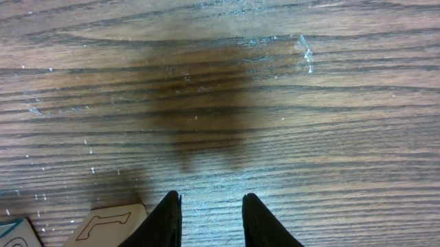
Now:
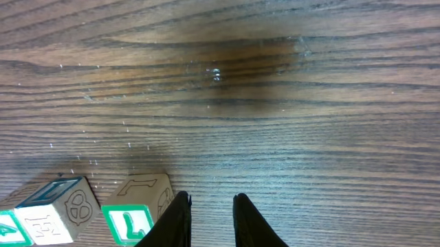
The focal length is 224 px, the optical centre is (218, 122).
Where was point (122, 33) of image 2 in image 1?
[85, 27]
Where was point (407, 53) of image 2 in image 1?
[406, 54]
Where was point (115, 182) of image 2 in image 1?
[71, 221]
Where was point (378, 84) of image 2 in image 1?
[380, 87]
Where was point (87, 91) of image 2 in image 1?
[34, 102]
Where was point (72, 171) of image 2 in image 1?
[8, 211]
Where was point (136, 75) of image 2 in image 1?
[103, 81]
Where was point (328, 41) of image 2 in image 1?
[329, 41]
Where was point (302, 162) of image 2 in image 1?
[304, 177]
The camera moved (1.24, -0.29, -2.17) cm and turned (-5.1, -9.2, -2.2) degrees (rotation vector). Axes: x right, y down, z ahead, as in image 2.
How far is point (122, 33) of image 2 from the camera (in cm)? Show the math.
Same point in image 1: (85, 27)
Lens distortion: small
With the camera's turn undone = (85, 27) rotated by (5.1, 9.2, 2.2) degrees = (129, 7)
Shift in y = 7 - 33 = -26 px
Pixels from centre = 7 - 122 = -115 px
Depth = (focal length * move down - pixels from centre * move ahead) / shift = (224 * (-0.29) - (-115) * (-2.17)) / (-26) = (-64.96 - 249.55) / (-26) = -314.51 / (-26) = 12.1 cm
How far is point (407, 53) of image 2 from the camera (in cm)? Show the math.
Same point in image 1: (406, 54)
Lens distortion: small
With the camera's turn undone = (406, 54) rotated by (5.1, 9.2, 2.2) degrees = (490, 27)
Shift in x = 490 - 407 = 83 px
Pixels from centre = 490 - 218 = 272 px
Depth = (focal length * move right - pixels from centre * move ahead) / shift = (224 * 1.24 - 272 * (-2.17)) / 83 = (277.76 - (-590.24)) / 83 = 868 / 83 = 10.5 cm
